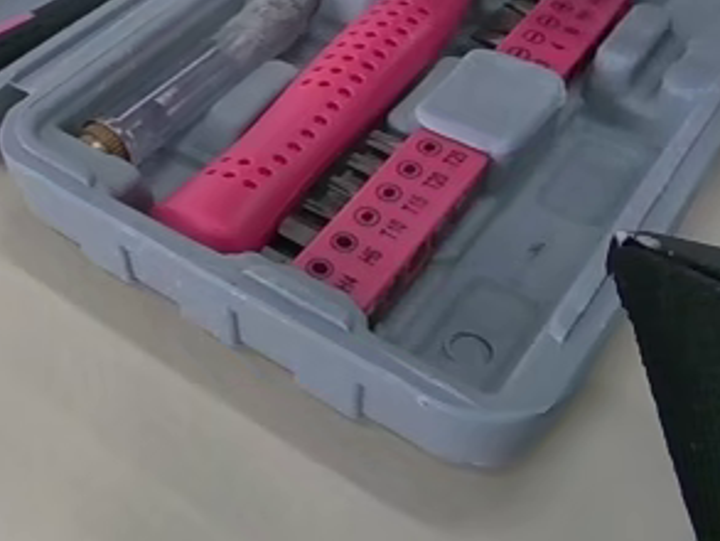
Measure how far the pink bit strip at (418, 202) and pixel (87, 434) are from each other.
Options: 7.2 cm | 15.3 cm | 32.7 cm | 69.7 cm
7.2 cm

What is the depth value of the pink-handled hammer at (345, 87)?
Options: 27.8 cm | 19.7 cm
19.7 cm

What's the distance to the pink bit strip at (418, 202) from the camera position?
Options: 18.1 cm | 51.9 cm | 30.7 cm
18.1 cm

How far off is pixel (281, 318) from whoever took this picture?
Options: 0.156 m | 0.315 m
0.156 m

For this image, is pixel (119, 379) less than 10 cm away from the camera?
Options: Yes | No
No

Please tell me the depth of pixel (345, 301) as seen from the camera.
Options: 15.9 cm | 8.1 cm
15.9 cm

